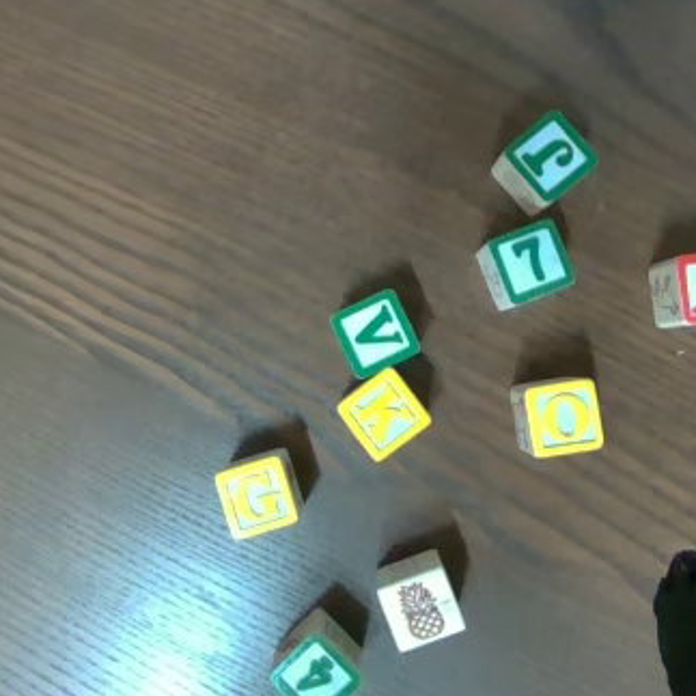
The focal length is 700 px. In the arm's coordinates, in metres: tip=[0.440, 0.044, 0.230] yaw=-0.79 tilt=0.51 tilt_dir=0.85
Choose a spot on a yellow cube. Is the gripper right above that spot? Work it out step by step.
Yellow cube: pixel (386, 419)
Where the gripper would land: (330, 442)
Offset right in the image ≈ 0.024 m
Offset up in the image ≈ 0.013 m
Image right, in the arm's axes = (cos(yaw), sin(yaw)) = (cos(-0.79), sin(-0.79)) = (0.704, -0.710)
Image up, in the arm's axes = (-sin(yaw), cos(yaw)) = (0.710, 0.704)
Move = offset right × image right + offset up × image up = 0.024 × (0.704, -0.710) + 0.013 × (0.710, 0.704) = (0.026, -0.008) m
Target = tip + move = (0.440, 0.044) + (0.026, -0.008) = (0.466, 0.036) m
Length of the move = √(0.026² + (-0.008)²) = 0.027 m
Lined up (within 0.02 m)? 0.027 ≥ 0.02, so no
